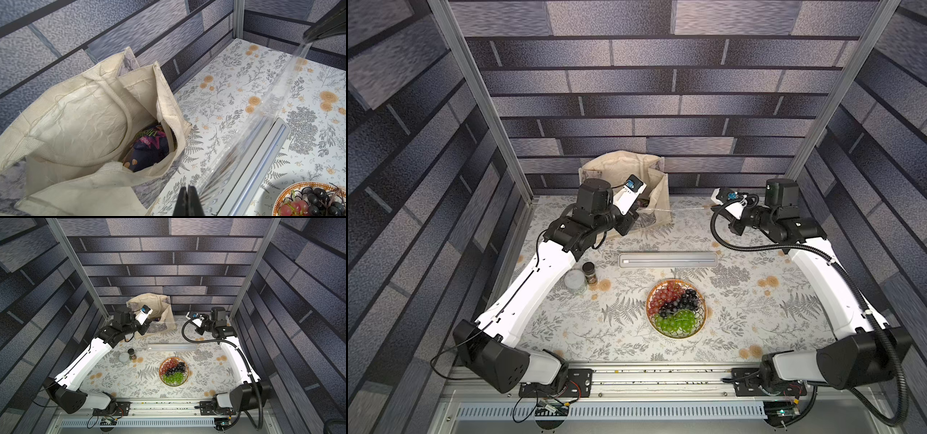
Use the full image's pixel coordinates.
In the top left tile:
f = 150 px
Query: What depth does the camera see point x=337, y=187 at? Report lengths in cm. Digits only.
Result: 28.7
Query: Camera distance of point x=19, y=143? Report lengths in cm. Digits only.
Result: 26.6
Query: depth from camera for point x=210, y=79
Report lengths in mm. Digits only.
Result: 618
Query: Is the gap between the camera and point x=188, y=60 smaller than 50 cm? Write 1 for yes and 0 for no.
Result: 0
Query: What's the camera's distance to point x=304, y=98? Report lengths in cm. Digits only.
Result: 46.0
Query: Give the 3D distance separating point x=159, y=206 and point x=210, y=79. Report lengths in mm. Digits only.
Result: 455
